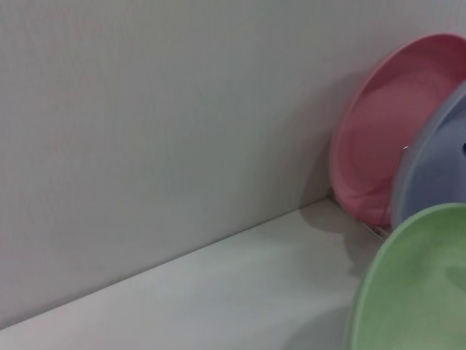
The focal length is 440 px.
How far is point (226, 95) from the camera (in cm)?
38.4
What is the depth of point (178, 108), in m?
0.37
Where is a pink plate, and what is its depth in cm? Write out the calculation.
Position in the image: (408, 85)
Edge pixels: (345, 209), (437, 34)
Span in pixels = √((437 − 345)² + (209 − 34)²) = 198 px
Real span ≈ 18.4 cm
Depth = focal length × real span / span in pixels = 440 × 18.4 / 198 = 40.9 cm
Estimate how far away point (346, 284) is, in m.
0.42
